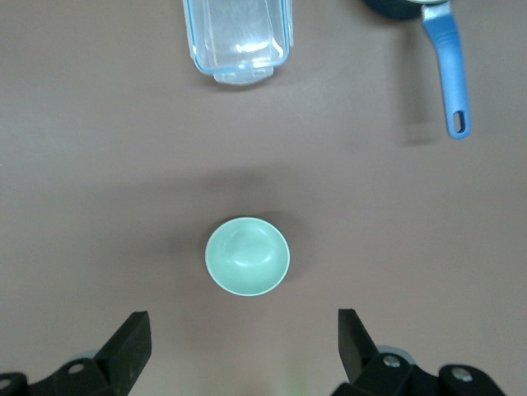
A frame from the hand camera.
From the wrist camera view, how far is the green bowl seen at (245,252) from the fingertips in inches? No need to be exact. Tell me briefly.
Roughly 15 inches.
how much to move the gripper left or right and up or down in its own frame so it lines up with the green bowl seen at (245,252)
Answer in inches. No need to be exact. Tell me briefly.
You'd move 1 inch left and 3 inches down.
